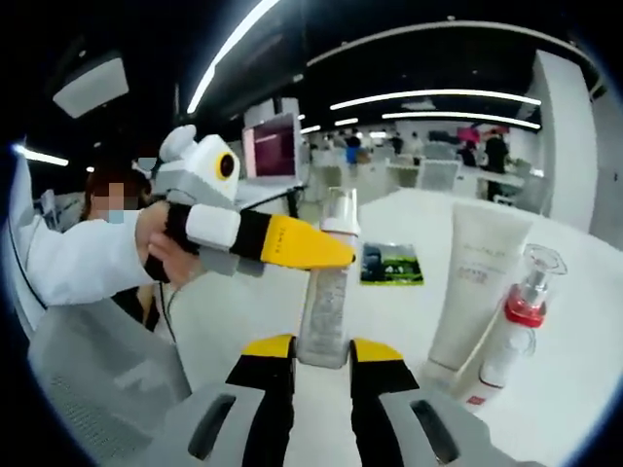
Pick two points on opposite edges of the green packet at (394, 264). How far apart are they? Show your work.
Actual span ≈ 11.7 cm
Edge pixels: (361, 263), (419, 265)
Apparent span = √((419 - 361)² + (265 - 263)²) = 58 px
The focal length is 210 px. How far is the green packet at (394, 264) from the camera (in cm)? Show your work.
Depth = focal length × actual span / apparent span = 210 × 11.7 / 58 = 42.4 cm
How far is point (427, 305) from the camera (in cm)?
28.1
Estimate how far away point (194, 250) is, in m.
0.127
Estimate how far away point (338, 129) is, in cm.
398.4
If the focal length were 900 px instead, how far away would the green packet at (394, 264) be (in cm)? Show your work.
Depth = focal length × actual span / apparent span = 900 × 11.7 / 58 = 181.6 cm
